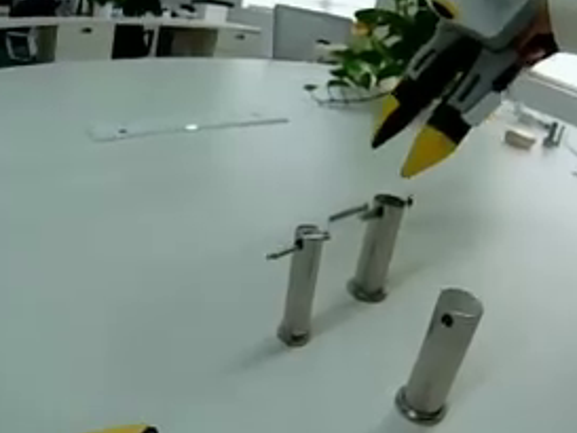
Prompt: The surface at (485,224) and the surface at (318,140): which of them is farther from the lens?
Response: the surface at (318,140)

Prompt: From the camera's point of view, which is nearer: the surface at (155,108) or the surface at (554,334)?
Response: the surface at (554,334)

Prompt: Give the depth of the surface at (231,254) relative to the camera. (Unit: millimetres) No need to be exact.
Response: 304 mm

